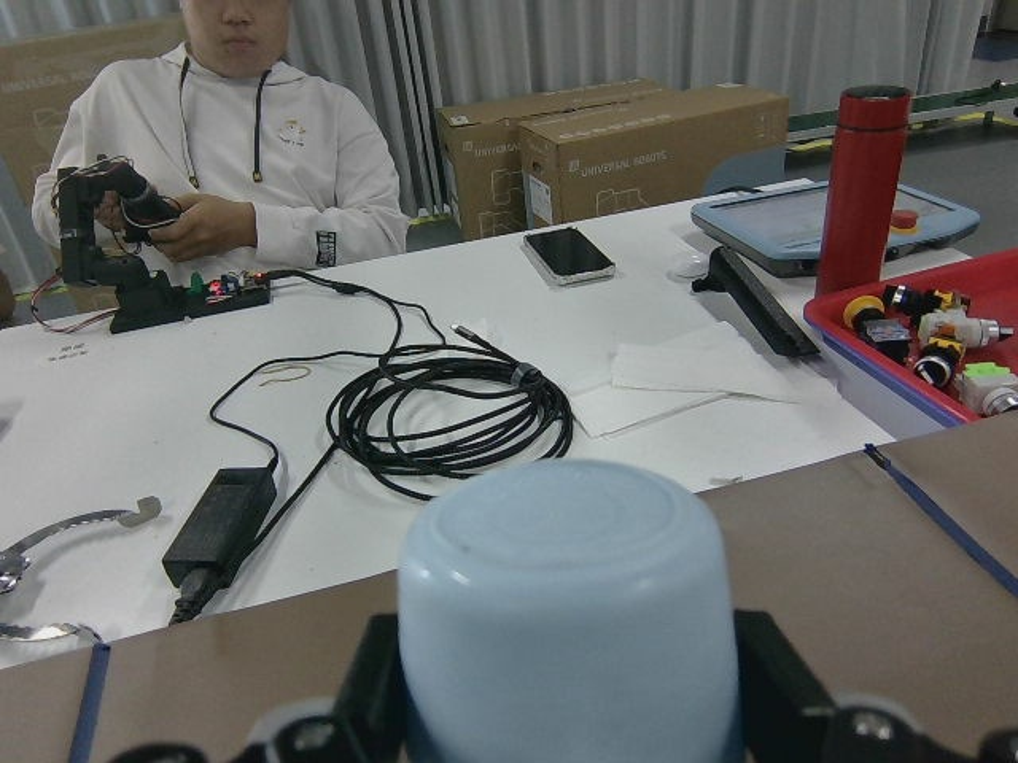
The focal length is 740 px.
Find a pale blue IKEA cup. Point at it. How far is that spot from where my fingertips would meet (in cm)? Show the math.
Where the fingertips would meet: at (566, 647), depth: about 16.0 cm
Pale blue IKEA cup: at (567, 631), depth: about 10.7 cm
Forward = object depth - fingertip depth = 10.7 - 16.0 = -5.3 cm
Right of the fingertips: about -0.4 cm
Down from the fingertips: about -2.2 cm
Total distance = sqrt(forward^2 + right^2 + down^2) = sqrt((-5.3)^2 + (-0.4)^2 + (-2.2)^2) = 5.8 cm
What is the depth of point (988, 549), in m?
0.407
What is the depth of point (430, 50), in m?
2.949
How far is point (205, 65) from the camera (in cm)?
124.7
